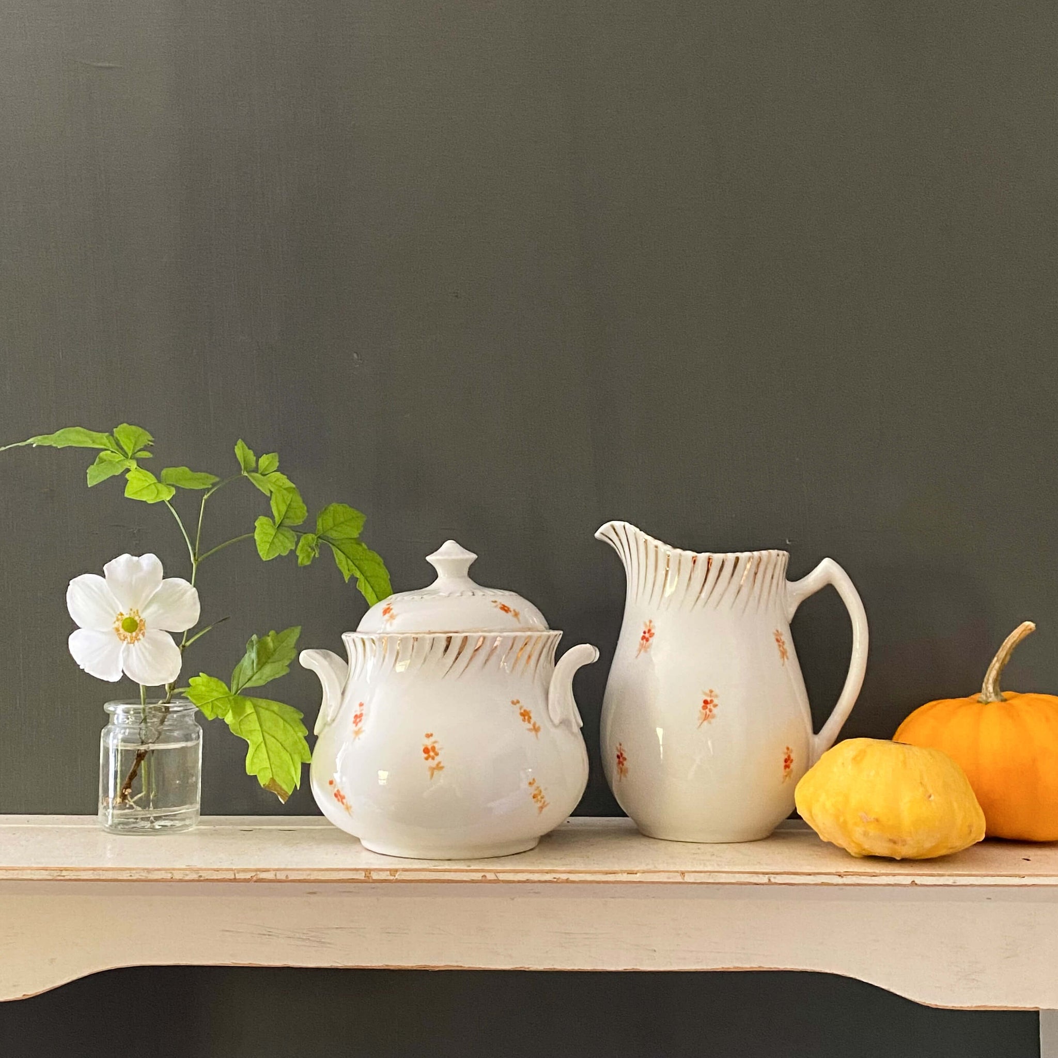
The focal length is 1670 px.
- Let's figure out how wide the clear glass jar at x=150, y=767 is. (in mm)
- around 51 millimetres
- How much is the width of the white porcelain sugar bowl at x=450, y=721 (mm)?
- around 142 millimetres
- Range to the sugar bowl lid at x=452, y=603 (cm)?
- around 80 centimetres
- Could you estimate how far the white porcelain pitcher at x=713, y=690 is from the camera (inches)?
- around 32 inches
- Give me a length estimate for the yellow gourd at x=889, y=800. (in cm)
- around 8 centimetres
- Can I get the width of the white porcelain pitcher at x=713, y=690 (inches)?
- around 5 inches
